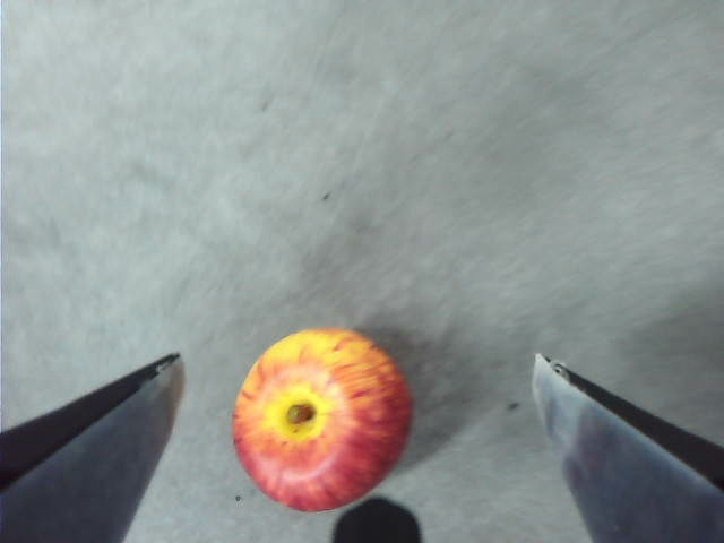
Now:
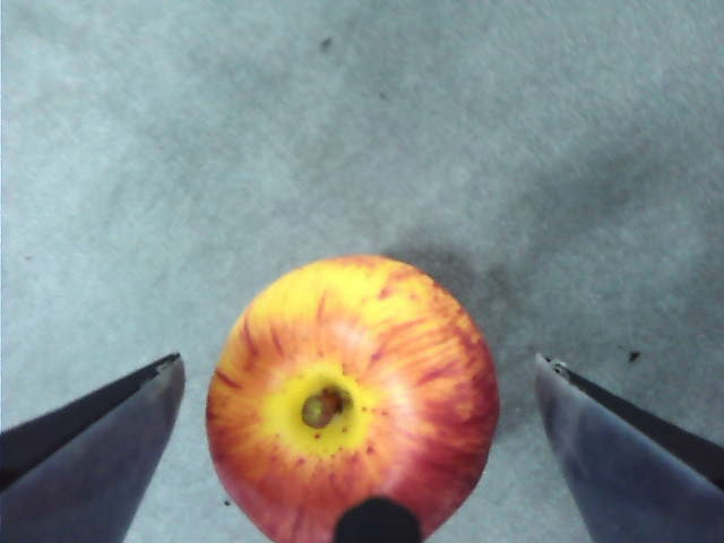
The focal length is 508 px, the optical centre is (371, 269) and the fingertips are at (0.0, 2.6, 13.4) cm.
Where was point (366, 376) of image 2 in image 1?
[323, 393]
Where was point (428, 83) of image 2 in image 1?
[388, 223]
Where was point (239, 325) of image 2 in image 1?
[256, 364]
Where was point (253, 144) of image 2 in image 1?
[276, 255]
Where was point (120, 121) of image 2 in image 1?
[192, 237]
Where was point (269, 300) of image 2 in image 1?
[274, 350]
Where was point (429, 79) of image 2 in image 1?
[389, 221]
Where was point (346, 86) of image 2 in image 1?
[336, 223]
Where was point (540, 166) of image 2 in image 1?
[455, 279]
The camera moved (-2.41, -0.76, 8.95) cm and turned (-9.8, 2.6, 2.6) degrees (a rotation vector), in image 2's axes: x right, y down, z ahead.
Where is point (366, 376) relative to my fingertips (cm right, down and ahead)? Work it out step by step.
Same point in image 1: (323, 393)
Lens distortion: small
With the camera's turn undone = (323, 393) rotated by (9.8, -2.6, -2.6) degrees = (305, 307)
Disparity in y = 307 - 376 = -69 px
Pixels from centre = 307 - 269 = 38 px
Depth = (focal length · move down - pixels from centre · move ahead) / disparity = (508 · (-0.76) - 38 · 8.95) / (-69) = (-386.08 - 340.1) / (-69) = -726.18 / (-69) = 10.5 cm
Right of the camera = (x - centre x) · depth / focal length = (366 - 371) · 10.5 / 508 = -0.1 cm
Down from the camera = (y - centre y) · depth / focal length = (376 - 269) · 10.5 / 508 = 2.2 cm
Offset = (right, down, depth) - fingertips = (-0.1, 2.2, 10.5) - (0.0, 2.6, 13.4) = (-0.1, -0.4, -2.9) cm
Between the fingers? maybe
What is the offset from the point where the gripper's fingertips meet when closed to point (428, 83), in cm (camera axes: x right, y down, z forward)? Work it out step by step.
Same point in image 1: (388, 223)
Lens distortion: small
With the camera's turn undone = (388, 223) rotated by (9.8, -2.6, -2.6) degrees = (361, 133)
Disparity in x = 361 - 428 = -67 px
Pixels from centre = 361 - 371 = -10 px
Depth = (focal length · move right - pixels from centre · move ahead) / disparity = (508 · (-2.41) - (-10) · 8.95) / (-67) = (-1224.28 - (-89.5)) / (-67) = -1134.78 / (-67) = 16.9 cm
Right of the camera = (x - centre x) · depth / focal length = (428 - 371) · 16.9 / 508 = 1.9 cm
Down from the camera = (y - centre y) · depth / focal length = (83 - 269) · 16.9 / 508 = -6.2 cm
Offset = (right, down, depth) - fingertips = (1.9, -6.2, 16.9) - (0.0, 2.6, 13.4) = (1.9, -8.8, 3.5) cm
Between the fingers? no
